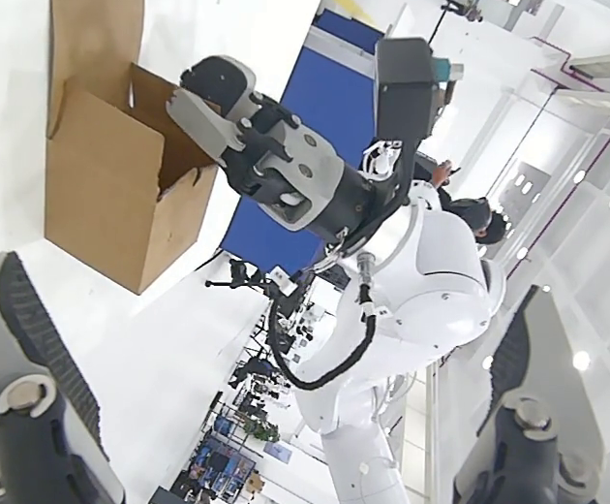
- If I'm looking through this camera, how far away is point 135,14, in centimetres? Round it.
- 29 centimetres
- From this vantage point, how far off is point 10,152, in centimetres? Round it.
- 25 centimetres
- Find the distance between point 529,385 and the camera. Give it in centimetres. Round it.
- 9 centimetres
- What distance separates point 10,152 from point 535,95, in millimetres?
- 7001 millimetres
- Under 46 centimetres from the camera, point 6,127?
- Yes
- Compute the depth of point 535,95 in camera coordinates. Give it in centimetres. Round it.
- 617 centimetres
